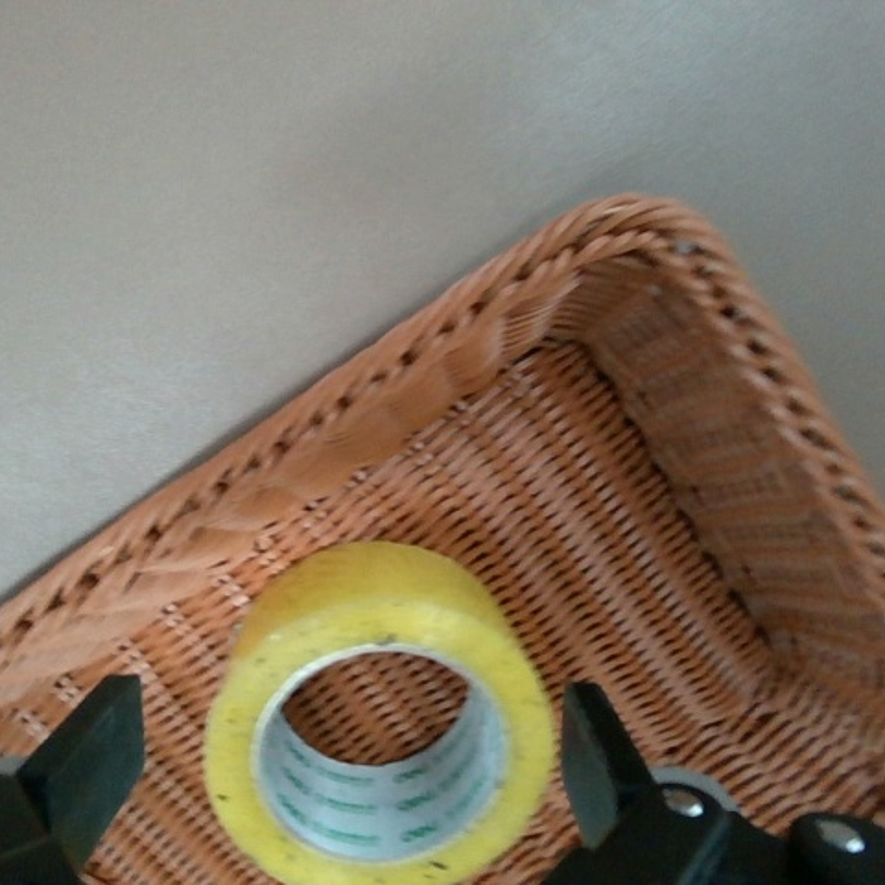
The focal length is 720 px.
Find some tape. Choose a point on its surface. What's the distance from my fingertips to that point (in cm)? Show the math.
Where the fingertips would meet: pixel (355, 720), depth ≈ 16.4 cm
Tape: pixel (428, 815), depth ≈ 25.3 cm
Forward = object depth - fingertip depth = 25.3 - 16.4 = 8.9 cm
Right of the fingertips ≈ 2.0 cm
Down from the fingertips ≈ 6.8 cm
Total distance = √(forward² + right² + down²) = √(8.9² + 2.0² + 6.8²) = 11.4 cm
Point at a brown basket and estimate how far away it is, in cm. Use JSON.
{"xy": [598, 424], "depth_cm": 26.9}
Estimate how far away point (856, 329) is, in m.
0.275
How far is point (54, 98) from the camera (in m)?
0.236
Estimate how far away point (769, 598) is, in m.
0.274
